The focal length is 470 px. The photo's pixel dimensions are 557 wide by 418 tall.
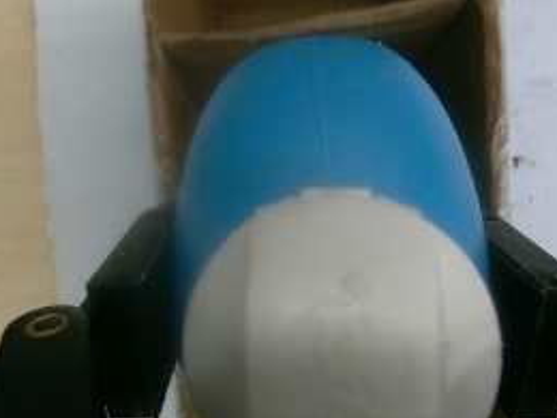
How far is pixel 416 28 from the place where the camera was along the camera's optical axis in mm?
147

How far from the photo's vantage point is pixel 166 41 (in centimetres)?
13.0

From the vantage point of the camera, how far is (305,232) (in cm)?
6.4

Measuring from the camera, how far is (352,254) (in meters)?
0.061

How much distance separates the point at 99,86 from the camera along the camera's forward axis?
1.010ft

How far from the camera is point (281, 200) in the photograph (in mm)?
69

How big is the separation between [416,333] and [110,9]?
316 millimetres

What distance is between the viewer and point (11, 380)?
0.060m

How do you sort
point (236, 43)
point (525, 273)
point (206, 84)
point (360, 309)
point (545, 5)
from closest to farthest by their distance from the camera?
1. point (360, 309)
2. point (525, 273)
3. point (236, 43)
4. point (206, 84)
5. point (545, 5)

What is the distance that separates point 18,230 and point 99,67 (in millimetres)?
128

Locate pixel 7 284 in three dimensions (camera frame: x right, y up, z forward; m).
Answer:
(-0.194, -0.054, 0.327)

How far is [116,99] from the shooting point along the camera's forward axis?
12.08 inches

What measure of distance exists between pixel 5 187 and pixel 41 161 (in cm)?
3.5

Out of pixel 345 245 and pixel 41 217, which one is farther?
pixel 41 217

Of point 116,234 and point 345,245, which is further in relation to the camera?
point 116,234

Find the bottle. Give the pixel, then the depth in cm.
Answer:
(330, 133), 7.4 cm

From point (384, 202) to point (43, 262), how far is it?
31.3 centimetres

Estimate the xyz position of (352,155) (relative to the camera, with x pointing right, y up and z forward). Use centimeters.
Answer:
(1.1, 0.8, 7.2)
